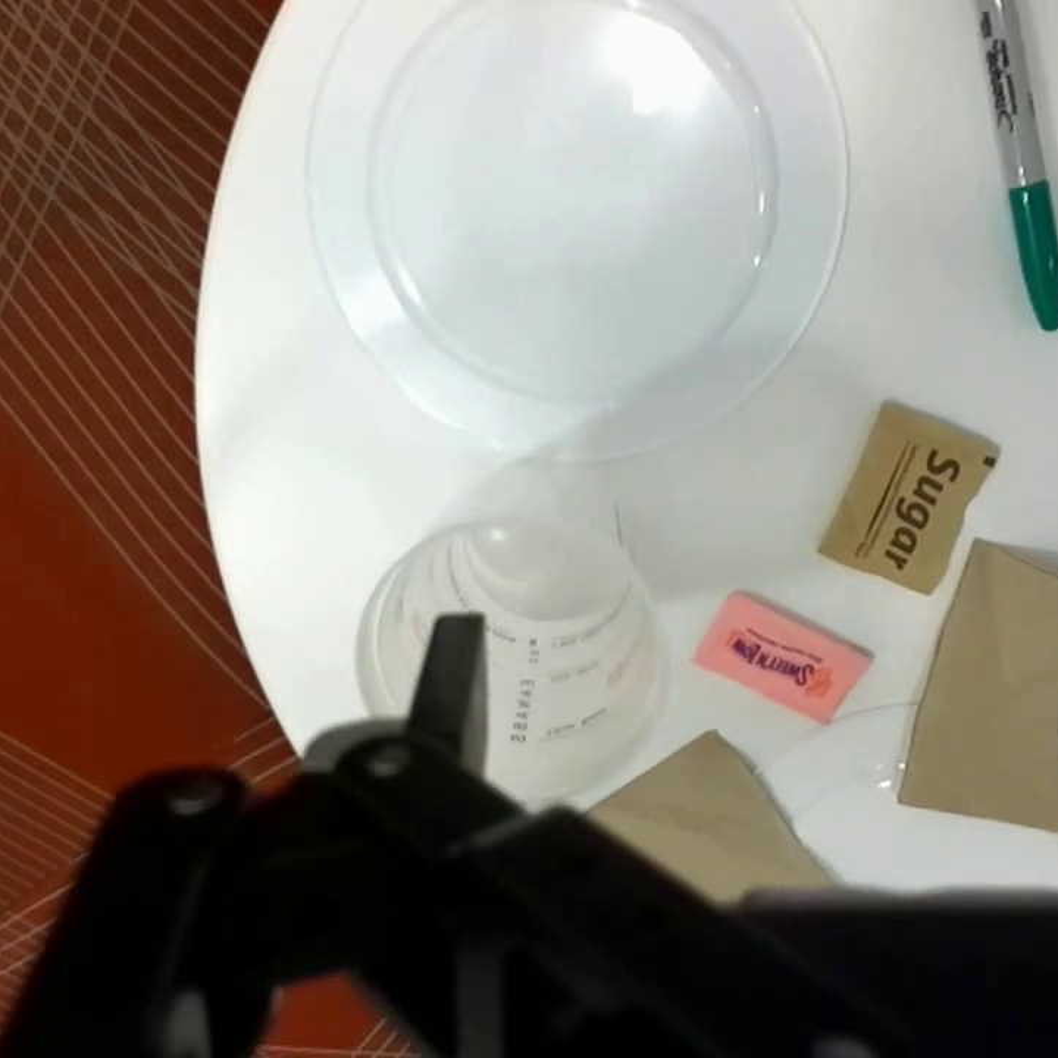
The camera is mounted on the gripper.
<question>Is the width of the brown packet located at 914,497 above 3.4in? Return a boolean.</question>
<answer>False</answer>
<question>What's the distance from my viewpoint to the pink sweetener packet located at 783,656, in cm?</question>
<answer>The z-distance from the camera to the pink sweetener packet located at 783,656 is 42.5cm.</answer>
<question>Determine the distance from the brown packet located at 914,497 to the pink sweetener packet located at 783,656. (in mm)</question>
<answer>The straight-line distance between the brown packet located at 914,497 and the pink sweetener packet located at 783,656 is 80mm.</answer>
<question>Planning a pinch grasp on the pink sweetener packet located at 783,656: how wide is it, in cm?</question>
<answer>To fit around the pink sweetener packet located at 783,656, the fingers should spread 3.6cm.</answer>
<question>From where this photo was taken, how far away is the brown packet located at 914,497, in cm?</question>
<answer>The distance between the lens and the brown packet located at 914,497 is 40.0cm.</answer>
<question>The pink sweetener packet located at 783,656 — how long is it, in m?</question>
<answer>The object referred to as the pink sweetener packet located at 783,656 is roughly 0.062m long.</answer>
